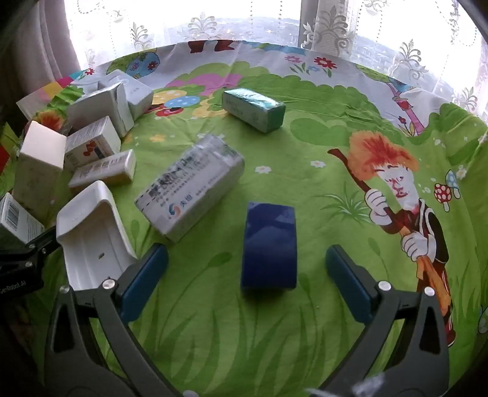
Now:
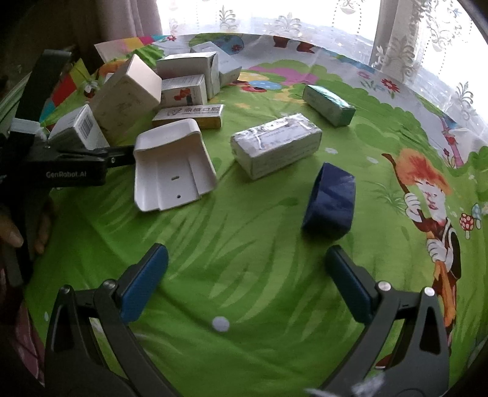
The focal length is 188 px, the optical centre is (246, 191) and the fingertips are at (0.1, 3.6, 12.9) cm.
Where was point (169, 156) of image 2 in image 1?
[91, 229]
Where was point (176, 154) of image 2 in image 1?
[97, 226]
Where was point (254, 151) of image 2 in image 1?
[164, 222]
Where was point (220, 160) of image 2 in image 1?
[138, 223]
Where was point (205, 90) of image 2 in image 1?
[114, 132]
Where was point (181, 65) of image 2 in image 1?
[90, 106]
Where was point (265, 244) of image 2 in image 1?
[205, 317]
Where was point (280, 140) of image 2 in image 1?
[191, 193]
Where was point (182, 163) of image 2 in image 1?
[103, 236]
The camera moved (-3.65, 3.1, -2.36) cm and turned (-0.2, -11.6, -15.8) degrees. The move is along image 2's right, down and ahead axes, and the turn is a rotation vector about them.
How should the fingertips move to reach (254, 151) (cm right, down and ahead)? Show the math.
Same point in image 1: (164, 222)
Lens distortion: too large to triangulate
Estimated depth: about 13.3 cm
Right of the camera = (x - centre x) * depth / focal length = (254 - 246) * 13.3 / 188 = 0.6 cm
Down from the camera = (y - centre y) * depth / focal length = (151 - 191) * 13.3 / 188 = -2.8 cm
Offset = (right, down, depth) - fingertips = (0.6, -2.8, 13.3) - (0.1, 3.6, 12.9) = (0.5, -6.4, 0.4) cm
Would closing now pinch that exact spot? no
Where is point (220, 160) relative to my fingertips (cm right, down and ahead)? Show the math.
Same point in image 1: (138, 223)
Lens distortion: too large to triangulate
Estimated depth: about 16.3 cm
Right of the camera = (x - centre x) * depth / focal length = (220 - 246) * 16.3 / 188 = -2.3 cm
Down from the camera = (y - centre y) * depth / focal length = (160 - 191) * 16.3 / 188 = -2.7 cm
Offset = (right, down, depth) - fingertips = (-2.3, -2.7, 16.3) - (0.1, 3.6, 12.9) = (-2.4, -6.3, 3.4) cm
Would closing now pinch that exact spot? no
